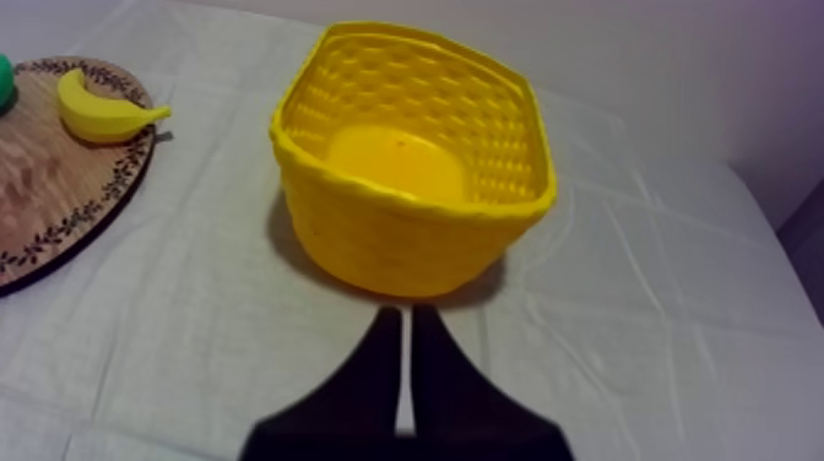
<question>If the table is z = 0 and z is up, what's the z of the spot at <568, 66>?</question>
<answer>Its height is 4.5 centimeters.</answer>
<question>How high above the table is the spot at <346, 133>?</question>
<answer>Its height is 0.0 centimeters.</answer>
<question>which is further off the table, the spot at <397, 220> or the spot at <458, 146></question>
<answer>The spot at <397, 220> is higher.</answer>
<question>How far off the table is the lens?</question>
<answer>It's 26.2 centimeters up.</answer>
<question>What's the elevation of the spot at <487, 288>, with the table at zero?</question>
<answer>Its height is 0.0 centimeters.</answer>
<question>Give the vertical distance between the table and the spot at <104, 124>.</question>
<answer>Its height is 3.1 centimeters.</answer>
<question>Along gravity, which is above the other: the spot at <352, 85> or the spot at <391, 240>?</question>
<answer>The spot at <391, 240> is higher.</answer>
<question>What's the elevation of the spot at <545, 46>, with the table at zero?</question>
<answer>Its height is 5.9 centimeters.</answer>
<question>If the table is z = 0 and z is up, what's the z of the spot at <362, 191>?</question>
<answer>Its height is 9.7 centimeters.</answer>
